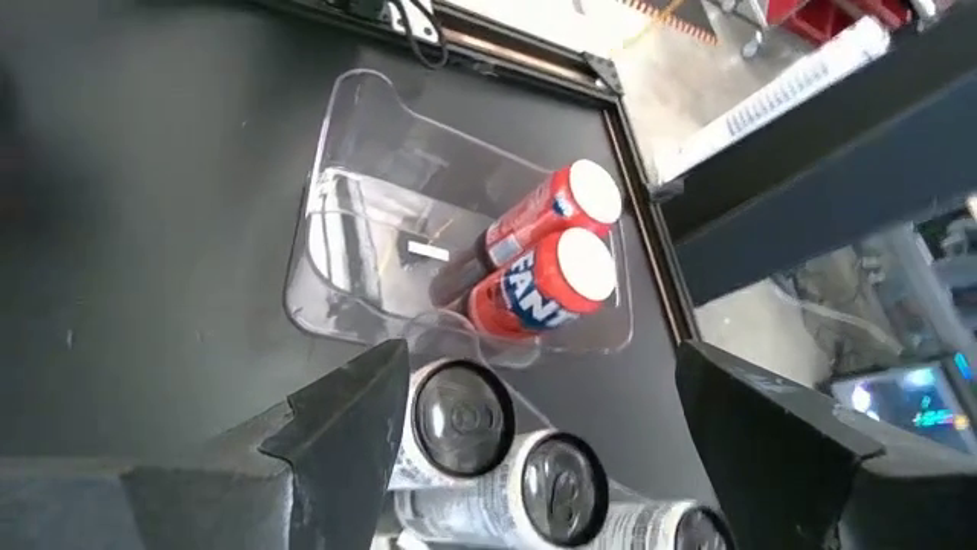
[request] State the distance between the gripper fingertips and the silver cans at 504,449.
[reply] I'd put it at 5.4 in.
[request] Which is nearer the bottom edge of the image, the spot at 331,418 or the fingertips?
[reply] The spot at 331,418 is closer to the bottom edge than the fingertips.
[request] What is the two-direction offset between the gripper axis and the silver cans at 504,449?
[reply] It's 0.3 in left and 4.0 in down in the gripper's frame.
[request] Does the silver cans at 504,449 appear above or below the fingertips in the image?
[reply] In the image, the silver cans at 504,449 is below the fingertips.
